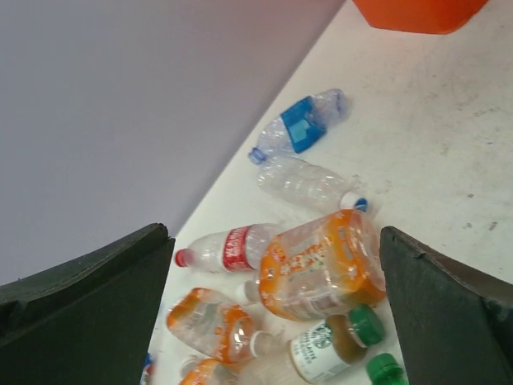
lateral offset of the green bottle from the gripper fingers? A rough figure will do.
9 cm right.
